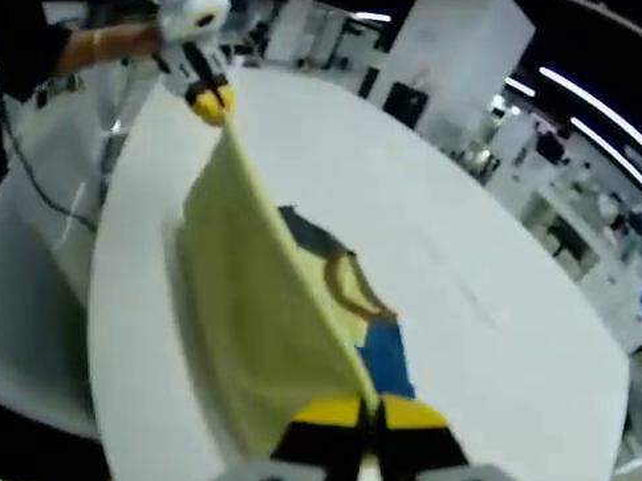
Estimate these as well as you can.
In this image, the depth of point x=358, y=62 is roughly 4929mm.
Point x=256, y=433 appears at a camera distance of 175mm.
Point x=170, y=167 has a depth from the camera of 478mm.
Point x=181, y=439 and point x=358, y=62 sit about 6193mm from each other.
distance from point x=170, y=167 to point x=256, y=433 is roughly 485mm
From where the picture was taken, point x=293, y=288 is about 151mm away.
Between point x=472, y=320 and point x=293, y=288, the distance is 375mm.
